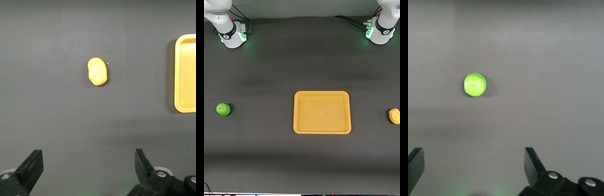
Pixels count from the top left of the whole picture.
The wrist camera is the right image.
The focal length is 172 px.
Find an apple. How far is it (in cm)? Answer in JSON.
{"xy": [474, 85], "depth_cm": 54.3}
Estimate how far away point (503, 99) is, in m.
0.613
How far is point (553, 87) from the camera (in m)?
0.597
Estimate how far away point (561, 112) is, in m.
0.613
